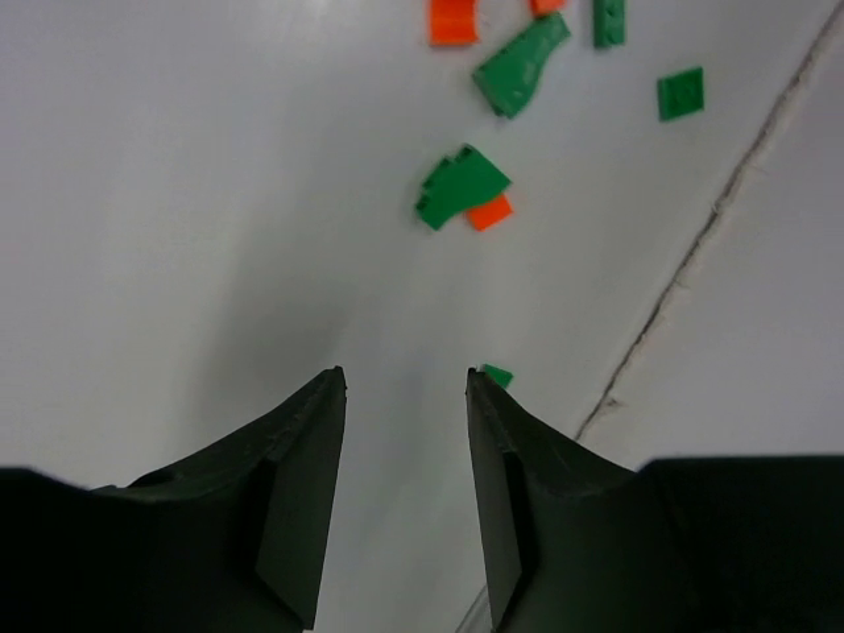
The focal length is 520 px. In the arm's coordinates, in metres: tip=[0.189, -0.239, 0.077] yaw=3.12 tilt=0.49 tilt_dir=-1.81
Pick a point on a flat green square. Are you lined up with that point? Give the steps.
Flat green square: pixel (681, 92)
Where the gripper would land: (389, 295)
Offset right in the image ≈ 0.114 m
Offset up in the image ≈ 0.077 m
Image right, in the arm's axes = (cos(yaw), sin(yaw)) = (cos(3.12), sin(3.12)) = (-1.000, 0.022)
Image up, in the arm's axes = (-sin(yaw), cos(yaw)) = (-0.022, -1.000)
Move = offset right × image right + offset up × image up = 0.114 × (-1.000, 0.022) + 0.077 × (-0.022, -1.000) = (-0.116, -0.074) m
Goal = tip + move = (0.189, -0.239) + (-0.116, -0.074) = (0.073, -0.313) m
Distance to move = √((-0.116)² + (-0.074)²) = 0.138 m
Lined up (within 0.02 m)? 0.138 ≥ 0.02, so no
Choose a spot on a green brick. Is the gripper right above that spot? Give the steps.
Green brick: pixel (459, 185)
Where the gripper would land: (389, 295)
Offset right in the image ≈ 0.027 m
Offset up in the image ≈ 0.047 m
Image right, in the arm's axes = (cos(yaw), sin(yaw)) = (cos(3.12), sin(3.12)) = (-1.000, 0.022)
Image up, in the arm's axes = (-sin(yaw), cos(yaw)) = (-0.022, -1.000)
Move = offset right × image right + offset up × image up = 0.027 × (-1.000, 0.022) + 0.047 × (-0.022, -1.000) = (-0.028, -0.046) m
Goal = tip + move = (0.189, -0.239) + (-0.028, -0.046) = (0.161, -0.285) m
Distance to move = √((-0.028)² + (-0.046)²) = 0.054 m
Lined up (within 0.02 m)? 0.054 ≥ 0.02, so no
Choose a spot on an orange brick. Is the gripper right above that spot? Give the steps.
Orange brick: pixel (489, 211)
Where the gripper would land: (389, 295)
Offset right in the image ≈ 0.040 m
Offset up in the image ≈ 0.036 m
Image right, in the arm's axes = (cos(yaw), sin(yaw)) = (cos(3.12), sin(3.12)) = (-1.000, 0.022)
Image up, in the arm's axes = (-sin(yaw), cos(yaw)) = (-0.022, -1.000)
Move = offset right × image right + offset up × image up = 0.040 × (-1.000, 0.022) + 0.036 × (-0.022, -1.000) = (-0.041, -0.035) m
Goal = tip + move = (0.189, -0.239) + (-0.041, -0.035) = (0.148, -0.274) m
Distance to move = √((-0.041)² + (-0.035)²) = 0.054 m
Lined up (within 0.02 m)? 0.054 ≥ 0.02, so no
